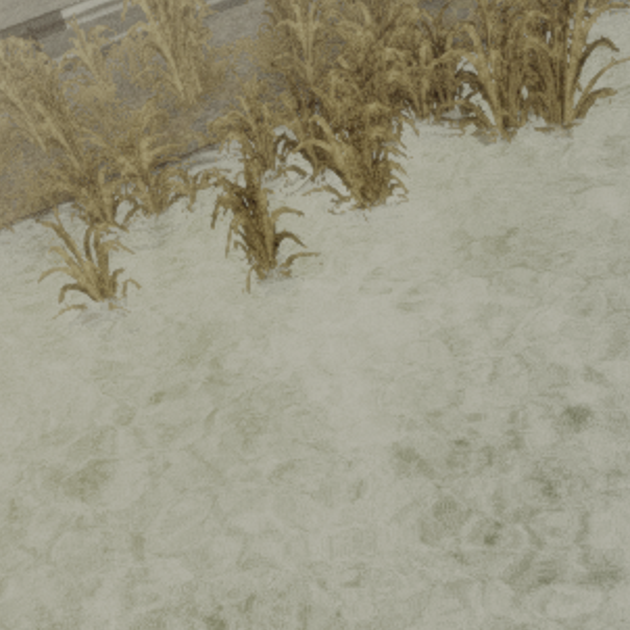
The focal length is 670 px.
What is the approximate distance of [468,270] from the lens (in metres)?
6.48

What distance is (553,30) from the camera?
20.8 ft

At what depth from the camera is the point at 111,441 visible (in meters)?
5.87

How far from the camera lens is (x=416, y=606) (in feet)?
14.8

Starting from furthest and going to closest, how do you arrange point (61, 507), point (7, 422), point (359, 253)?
point (359, 253) > point (7, 422) > point (61, 507)

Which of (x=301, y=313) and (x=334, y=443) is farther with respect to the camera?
(x=301, y=313)

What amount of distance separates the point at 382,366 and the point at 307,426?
2.82 feet

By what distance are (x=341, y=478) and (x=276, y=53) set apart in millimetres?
5566

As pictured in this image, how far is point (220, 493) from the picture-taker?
5.34 metres

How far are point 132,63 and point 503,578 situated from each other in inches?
292

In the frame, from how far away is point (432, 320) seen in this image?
6.14 meters

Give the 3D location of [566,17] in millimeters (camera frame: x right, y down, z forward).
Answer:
(2232, -2705, 6246)

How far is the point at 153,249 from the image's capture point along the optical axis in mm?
7654

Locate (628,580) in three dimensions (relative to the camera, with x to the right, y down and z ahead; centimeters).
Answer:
(185, 159, 432)

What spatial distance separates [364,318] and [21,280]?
13.4 feet

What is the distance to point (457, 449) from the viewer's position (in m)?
5.20

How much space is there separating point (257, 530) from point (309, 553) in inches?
17.4

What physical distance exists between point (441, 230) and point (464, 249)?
0.38 m

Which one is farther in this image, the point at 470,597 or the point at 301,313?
the point at 301,313

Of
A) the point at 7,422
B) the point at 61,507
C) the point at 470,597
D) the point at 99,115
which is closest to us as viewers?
the point at 470,597

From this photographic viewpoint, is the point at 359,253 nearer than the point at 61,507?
No

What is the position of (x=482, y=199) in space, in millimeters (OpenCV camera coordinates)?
(1688, -1212, 7103)

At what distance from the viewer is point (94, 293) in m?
6.26
